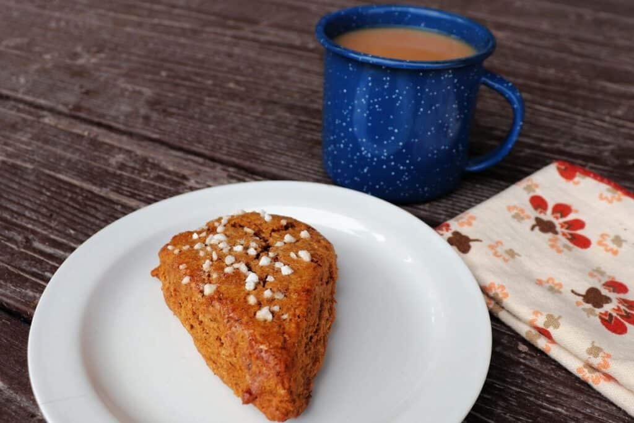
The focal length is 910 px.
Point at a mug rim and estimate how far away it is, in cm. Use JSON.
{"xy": [400, 61], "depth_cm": 42.9}
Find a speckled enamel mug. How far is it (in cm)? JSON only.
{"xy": [406, 108], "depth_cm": 44.4}
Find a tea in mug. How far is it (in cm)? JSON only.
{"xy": [405, 44], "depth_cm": 47.7}
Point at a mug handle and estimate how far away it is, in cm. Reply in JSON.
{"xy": [515, 127], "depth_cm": 47.2}
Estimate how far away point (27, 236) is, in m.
0.44
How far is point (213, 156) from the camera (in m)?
0.51
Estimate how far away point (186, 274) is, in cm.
38.0
